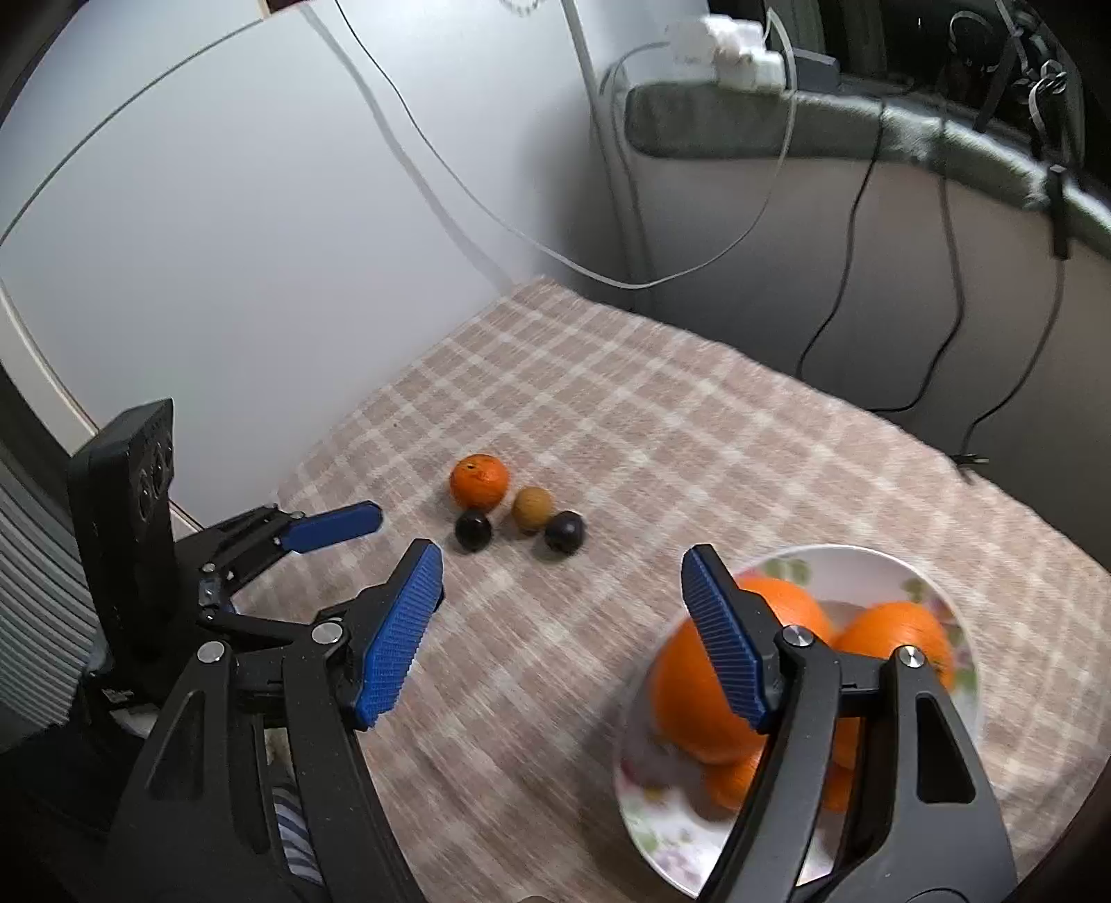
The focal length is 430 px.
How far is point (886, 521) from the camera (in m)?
0.196
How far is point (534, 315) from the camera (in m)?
0.411
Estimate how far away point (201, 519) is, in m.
0.318
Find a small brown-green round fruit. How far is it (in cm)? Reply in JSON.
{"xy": [534, 506], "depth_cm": 25.0}
